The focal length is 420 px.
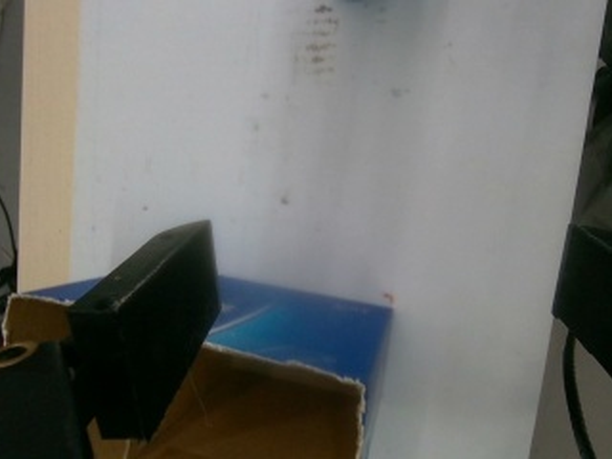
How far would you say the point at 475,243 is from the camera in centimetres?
35.7

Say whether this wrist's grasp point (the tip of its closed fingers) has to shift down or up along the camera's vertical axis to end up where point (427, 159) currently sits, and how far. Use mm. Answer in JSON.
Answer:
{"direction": "up", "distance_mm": 70}

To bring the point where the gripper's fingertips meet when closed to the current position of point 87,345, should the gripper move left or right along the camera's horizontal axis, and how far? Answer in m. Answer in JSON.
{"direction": "left", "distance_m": 0.056}

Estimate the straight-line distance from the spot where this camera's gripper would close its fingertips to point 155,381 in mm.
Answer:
61

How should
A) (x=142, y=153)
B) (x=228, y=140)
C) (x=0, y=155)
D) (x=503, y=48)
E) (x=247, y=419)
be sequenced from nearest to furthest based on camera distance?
(x=503, y=48), (x=247, y=419), (x=228, y=140), (x=142, y=153), (x=0, y=155)

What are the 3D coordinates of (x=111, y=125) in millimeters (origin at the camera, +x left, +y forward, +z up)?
(203, 457, 110)

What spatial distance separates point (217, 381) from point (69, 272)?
0.700 ft

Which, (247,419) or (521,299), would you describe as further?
(247,419)

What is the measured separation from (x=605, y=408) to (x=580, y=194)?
75.9cm

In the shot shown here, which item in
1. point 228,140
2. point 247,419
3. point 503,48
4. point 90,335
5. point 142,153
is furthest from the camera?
point 142,153

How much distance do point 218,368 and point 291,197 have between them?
19.0 cm

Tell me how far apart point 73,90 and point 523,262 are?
506mm

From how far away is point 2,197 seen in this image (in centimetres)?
138.6

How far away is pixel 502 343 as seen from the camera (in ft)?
1.17

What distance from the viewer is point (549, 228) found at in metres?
0.34

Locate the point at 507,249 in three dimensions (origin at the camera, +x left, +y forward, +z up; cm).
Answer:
(-17.7, 35.0, -1.8)

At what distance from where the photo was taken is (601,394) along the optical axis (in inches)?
35.32

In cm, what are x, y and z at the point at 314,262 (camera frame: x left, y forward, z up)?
(-0.9, 40.2, -3.2)

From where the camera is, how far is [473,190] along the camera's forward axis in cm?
35.4

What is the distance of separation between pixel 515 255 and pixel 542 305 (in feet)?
0.16

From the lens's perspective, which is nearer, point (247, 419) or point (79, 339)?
point (79, 339)

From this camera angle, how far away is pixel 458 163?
356mm

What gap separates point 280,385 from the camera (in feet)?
1.38

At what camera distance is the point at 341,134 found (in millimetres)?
385

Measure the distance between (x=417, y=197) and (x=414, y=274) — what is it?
70 millimetres

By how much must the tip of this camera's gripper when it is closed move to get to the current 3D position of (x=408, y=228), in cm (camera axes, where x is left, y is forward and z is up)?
(-7.4, 26.1, 0.8)

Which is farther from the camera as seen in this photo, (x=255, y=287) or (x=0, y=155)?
(x=0, y=155)
